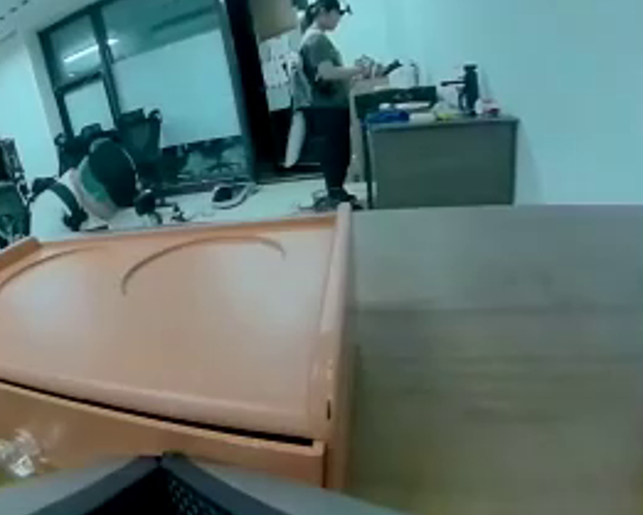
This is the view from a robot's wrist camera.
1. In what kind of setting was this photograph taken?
It was taken indoors, in a room that resembles an office or workshop.
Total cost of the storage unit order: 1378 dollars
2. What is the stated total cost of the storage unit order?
1378 dollars
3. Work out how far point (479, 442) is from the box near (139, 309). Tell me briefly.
0.17m or so.
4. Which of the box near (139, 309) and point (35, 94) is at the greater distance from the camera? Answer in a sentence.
The more distant is point (35, 94).
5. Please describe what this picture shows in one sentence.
An orange plastic piece of storage furniture with a clear handle stands in the foreground beside a flat surface, while a person wearing a cap stands near a cluttered desk in the background.
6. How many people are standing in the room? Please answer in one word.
One
